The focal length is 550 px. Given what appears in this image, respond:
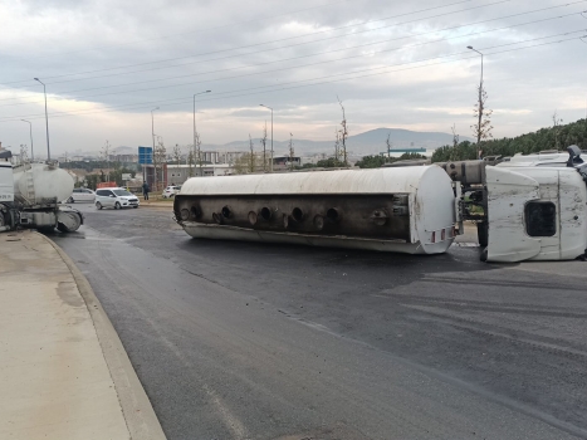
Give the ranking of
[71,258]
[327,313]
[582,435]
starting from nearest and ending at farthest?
[582,435] < [327,313] < [71,258]

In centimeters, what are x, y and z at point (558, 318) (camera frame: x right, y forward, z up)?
(337, 703, -125)

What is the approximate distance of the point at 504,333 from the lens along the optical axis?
21.4 ft

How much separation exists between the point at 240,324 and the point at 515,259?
628cm

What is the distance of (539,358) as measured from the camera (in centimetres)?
565

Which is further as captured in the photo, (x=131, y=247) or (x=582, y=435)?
(x=131, y=247)

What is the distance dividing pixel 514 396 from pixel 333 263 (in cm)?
734

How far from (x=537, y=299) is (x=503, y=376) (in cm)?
322

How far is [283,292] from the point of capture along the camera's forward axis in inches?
368

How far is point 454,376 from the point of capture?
207 inches

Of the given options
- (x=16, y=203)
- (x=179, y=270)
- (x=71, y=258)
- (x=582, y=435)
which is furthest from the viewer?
(x=16, y=203)

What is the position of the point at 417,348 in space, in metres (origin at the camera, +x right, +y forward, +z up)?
(1.38, 6.13, -1.43)

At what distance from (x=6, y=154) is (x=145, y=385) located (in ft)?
68.2

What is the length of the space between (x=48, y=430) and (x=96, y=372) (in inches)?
47.4

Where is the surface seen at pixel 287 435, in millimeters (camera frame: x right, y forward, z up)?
(-47, 4062, -1589)

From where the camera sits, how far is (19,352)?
5.67 meters

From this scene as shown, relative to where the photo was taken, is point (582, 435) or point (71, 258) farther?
point (71, 258)

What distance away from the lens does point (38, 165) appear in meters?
23.0

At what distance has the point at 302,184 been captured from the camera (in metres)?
13.7

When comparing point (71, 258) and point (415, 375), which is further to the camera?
point (71, 258)

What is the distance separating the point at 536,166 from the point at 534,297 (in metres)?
4.41

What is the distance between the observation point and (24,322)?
684 centimetres

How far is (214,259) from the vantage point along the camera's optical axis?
1337cm
